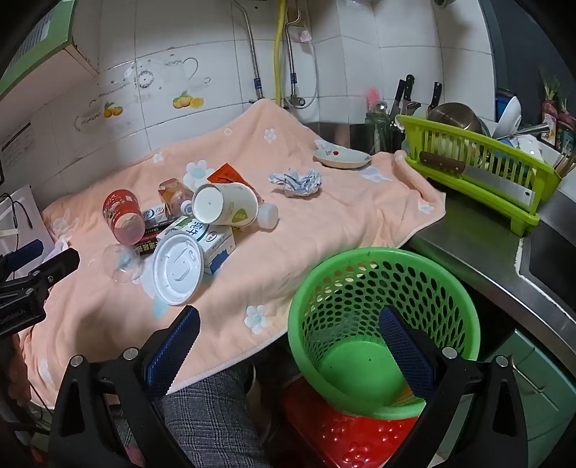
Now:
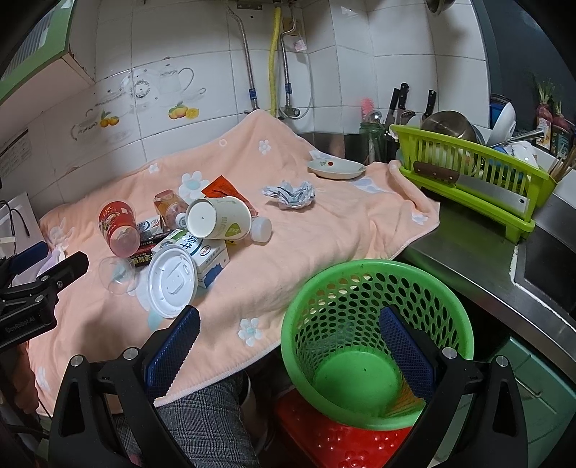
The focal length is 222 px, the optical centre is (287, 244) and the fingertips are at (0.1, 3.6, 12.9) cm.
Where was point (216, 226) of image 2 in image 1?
[223, 211]
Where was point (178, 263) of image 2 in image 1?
[184, 249]
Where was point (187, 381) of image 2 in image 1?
[192, 370]
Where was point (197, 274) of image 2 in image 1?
[203, 260]
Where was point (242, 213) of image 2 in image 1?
[249, 199]
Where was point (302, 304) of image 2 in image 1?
[309, 292]
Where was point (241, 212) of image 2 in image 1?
[248, 198]
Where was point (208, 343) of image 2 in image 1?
[213, 331]
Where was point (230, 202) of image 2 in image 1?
[237, 188]
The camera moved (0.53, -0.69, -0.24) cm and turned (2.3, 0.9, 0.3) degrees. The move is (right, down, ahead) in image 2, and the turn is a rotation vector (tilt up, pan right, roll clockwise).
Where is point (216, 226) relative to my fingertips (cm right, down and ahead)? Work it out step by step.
Same point in image 1: (223, 211)
Lens distortion: small
With the camera's turn undone = (223, 211) rotated by (-2.3, -0.9, -0.3) degrees = (219, 220)
Parallax in y = 220 - 226 = -6 px, too small to triangulate
Estimated depth ≈ 26.9 cm
Right of the camera ≈ -8.9 cm
Down from the camera ≈ -2.3 cm
From the fingertips = (right, down, depth) - fingertips = (-8.9, -2.3, 26.9) - (0.1, 3.6, 12.9) = (-9.0, -5.9, 14.0) cm
Between the fingers? no
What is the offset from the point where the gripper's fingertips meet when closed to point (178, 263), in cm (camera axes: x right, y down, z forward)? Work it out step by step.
Same point in image 1: (184, 249)
Lens distortion: small
With the camera's turn undone = (184, 249) rotated by (-2.3, -0.9, -0.3) degrees = (180, 259)
Parallax in y = 259 - 263 = -4 px, too small to triangulate
Estimated depth ≈ 27.1 cm
Right of the camera ≈ -14.6 cm
Down from the camera ≈ 2.5 cm
From the fingertips = (right, down, depth) - fingertips = (-14.6, 2.5, 27.1) - (0.1, 3.6, 12.9) = (-14.7, -1.1, 14.2) cm
Between the fingers? no
